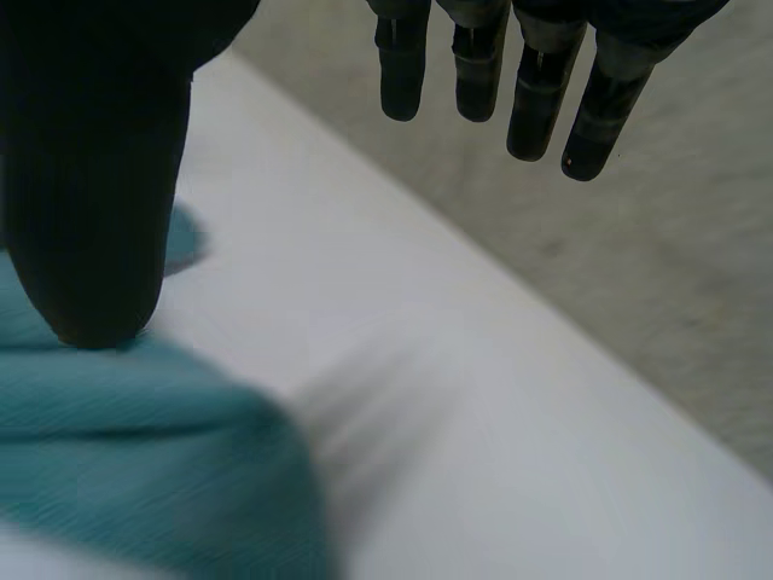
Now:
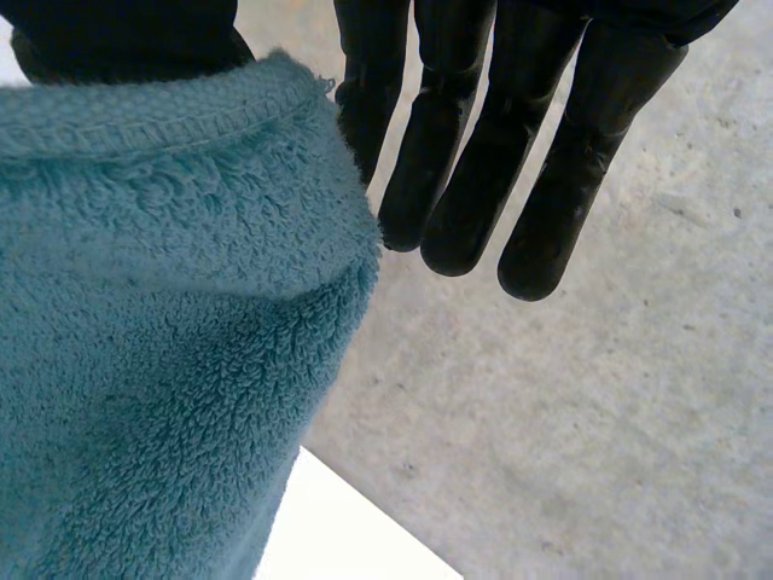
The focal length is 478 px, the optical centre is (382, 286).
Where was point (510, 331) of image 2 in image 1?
[694, 90]
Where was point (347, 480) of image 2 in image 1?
[488, 254]
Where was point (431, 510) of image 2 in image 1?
[573, 284]
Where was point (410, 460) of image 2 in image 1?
[550, 239]
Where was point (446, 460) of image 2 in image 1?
[595, 236]
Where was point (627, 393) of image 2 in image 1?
out of view
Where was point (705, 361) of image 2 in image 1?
out of view
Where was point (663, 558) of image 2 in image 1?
out of view
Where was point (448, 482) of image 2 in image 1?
[595, 258]
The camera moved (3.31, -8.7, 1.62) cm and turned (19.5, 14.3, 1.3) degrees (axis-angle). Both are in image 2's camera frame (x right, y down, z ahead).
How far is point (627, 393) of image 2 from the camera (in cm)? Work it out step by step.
Same point in image 1: out of view, so can't triangulate
Depth by eye ≈ 60.1 cm
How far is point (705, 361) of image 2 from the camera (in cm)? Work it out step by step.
Same point in image 1: out of view, so can't triangulate
Depth by eye ≈ 57.7 cm
